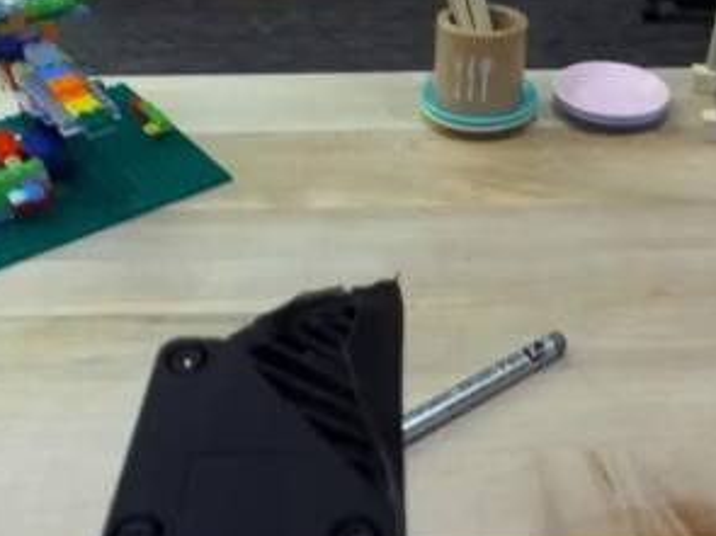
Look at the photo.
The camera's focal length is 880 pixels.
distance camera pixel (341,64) 265.7 centimeters
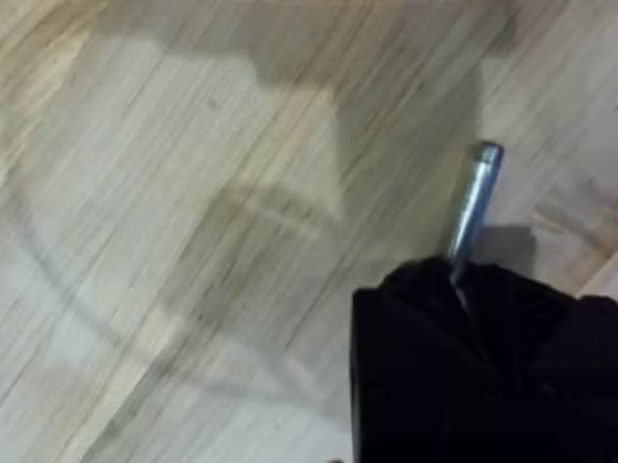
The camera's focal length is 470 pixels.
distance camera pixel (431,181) 19.5 centimeters
